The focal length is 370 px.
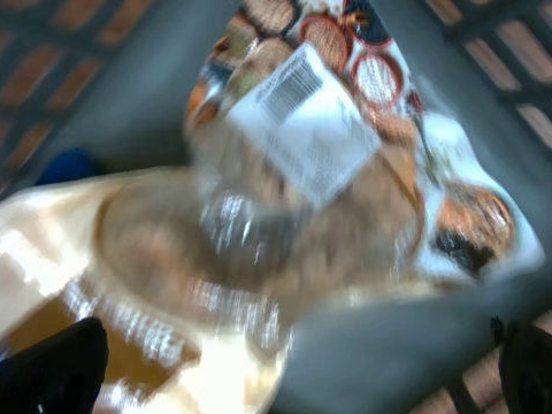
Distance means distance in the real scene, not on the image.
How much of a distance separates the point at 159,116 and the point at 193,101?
37mm

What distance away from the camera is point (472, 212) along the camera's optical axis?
16.1cm

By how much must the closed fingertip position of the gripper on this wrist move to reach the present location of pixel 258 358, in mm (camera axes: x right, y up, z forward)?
(-14, -40, 88)

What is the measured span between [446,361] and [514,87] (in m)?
0.146

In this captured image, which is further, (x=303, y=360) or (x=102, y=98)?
(x=303, y=360)

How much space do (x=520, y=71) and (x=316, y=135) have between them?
7.7 cm

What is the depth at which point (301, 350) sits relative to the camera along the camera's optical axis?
214 millimetres

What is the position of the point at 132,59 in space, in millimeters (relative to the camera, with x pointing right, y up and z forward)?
(-65, 67, 172)

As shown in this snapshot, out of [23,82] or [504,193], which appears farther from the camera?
[504,193]

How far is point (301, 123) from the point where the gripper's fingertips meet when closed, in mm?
88

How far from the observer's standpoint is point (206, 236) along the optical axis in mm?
171

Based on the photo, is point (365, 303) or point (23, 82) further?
point (365, 303)

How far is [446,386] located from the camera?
7.73 inches

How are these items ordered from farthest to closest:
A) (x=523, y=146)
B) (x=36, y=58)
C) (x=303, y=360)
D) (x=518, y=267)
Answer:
1. (x=303, y=360)
2. (x=518, y=267)
3. (x=523, y=146)
4. (x=36, y=58)

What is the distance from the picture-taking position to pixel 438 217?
160 millimetres

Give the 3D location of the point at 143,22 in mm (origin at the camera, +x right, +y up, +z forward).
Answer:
(-56, 78, 161)

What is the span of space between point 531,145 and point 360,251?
88 millimetres

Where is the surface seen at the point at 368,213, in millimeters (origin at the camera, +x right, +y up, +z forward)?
(40, -3, 160)

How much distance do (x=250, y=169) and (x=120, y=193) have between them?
61mm

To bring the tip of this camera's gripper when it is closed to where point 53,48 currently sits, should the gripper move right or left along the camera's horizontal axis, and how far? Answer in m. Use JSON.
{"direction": "left", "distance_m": 0.084}

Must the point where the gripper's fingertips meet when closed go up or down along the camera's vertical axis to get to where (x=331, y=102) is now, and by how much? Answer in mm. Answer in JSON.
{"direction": "up", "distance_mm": 76}

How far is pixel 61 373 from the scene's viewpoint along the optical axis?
7.7 cm

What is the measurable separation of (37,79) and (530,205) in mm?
218

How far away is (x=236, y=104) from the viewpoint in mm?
152

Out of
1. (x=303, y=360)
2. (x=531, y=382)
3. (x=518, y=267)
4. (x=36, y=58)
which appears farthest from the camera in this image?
(x=303, y=360)

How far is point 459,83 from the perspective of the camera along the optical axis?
0.505 ft

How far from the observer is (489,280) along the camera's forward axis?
0.614 feet
